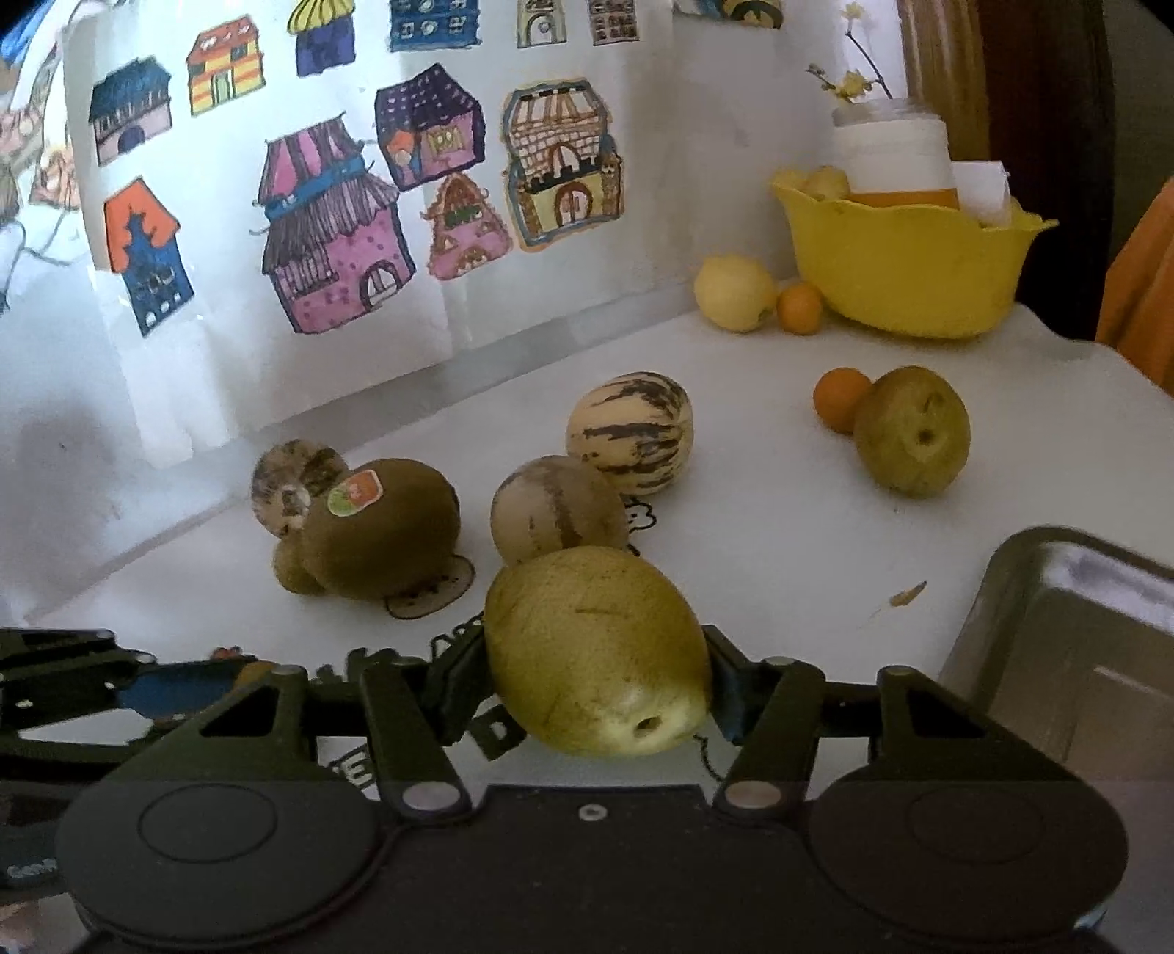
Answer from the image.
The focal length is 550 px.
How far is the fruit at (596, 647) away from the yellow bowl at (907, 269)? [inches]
~11.9 in
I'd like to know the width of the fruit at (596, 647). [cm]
~4.6 cm
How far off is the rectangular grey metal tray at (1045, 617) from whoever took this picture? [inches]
~5.7 in
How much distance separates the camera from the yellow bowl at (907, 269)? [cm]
~27.0 cm
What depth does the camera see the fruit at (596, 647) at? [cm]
~10.5 cm
